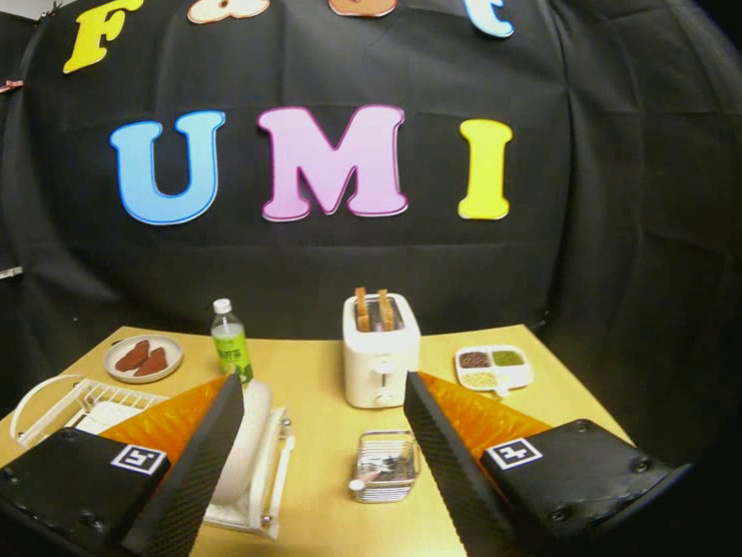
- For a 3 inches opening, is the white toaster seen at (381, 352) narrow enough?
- No.
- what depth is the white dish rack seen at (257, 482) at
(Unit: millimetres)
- Approx. 279 millimetres.
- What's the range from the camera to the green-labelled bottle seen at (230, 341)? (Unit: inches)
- Approx. 20.4 inches.
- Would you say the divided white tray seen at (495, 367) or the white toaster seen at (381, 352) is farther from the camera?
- The divided white tray.
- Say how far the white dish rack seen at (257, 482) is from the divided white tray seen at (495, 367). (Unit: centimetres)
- Approx. 49.4 centimetres.
